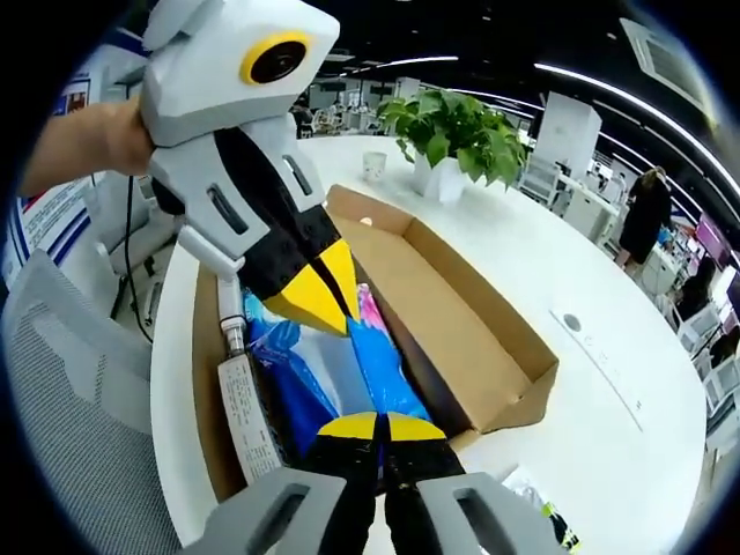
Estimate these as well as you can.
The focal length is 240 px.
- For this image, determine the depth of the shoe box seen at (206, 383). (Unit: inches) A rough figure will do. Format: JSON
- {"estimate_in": 5}
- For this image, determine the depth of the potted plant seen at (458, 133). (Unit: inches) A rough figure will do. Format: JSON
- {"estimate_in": 17}
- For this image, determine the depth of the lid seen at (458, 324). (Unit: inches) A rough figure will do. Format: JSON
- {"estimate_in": 10}
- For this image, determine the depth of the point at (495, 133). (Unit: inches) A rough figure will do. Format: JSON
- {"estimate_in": 15}
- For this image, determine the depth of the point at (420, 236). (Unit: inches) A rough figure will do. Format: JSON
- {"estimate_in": 14}
